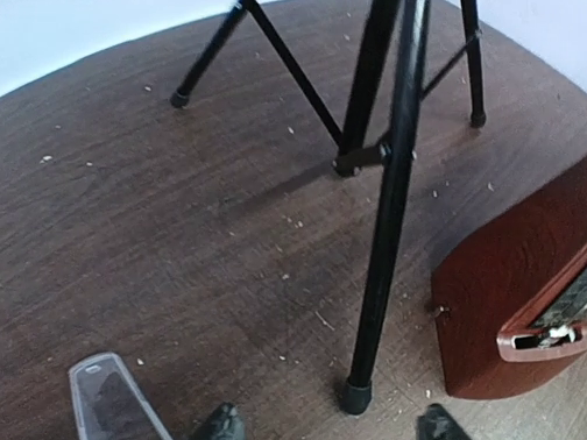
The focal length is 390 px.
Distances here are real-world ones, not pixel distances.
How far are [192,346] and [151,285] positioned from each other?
57mm

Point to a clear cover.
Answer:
(113, 412)

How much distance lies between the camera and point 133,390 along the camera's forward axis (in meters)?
0.229

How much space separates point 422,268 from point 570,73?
54.4 cm

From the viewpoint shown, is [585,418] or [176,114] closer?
[585,418]

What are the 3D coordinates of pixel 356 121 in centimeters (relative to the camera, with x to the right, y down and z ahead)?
(4.7, -7.4, 28.6)

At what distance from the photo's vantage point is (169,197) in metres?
0.324

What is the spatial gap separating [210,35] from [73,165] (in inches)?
10.60

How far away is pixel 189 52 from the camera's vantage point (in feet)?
1.519

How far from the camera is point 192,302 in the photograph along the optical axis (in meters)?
0.270

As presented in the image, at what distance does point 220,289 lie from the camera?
0.278 m

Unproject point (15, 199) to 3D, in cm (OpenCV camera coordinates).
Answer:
(-26.6, -1.9, 31.2)

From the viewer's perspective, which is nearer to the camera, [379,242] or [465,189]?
[379,242]

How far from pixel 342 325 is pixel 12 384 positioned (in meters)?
0.248

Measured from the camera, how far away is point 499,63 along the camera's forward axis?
52.1 cm

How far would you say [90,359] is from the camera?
0.767 feet

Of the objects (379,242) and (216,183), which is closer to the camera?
(379,242)

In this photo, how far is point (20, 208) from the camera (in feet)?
1.006
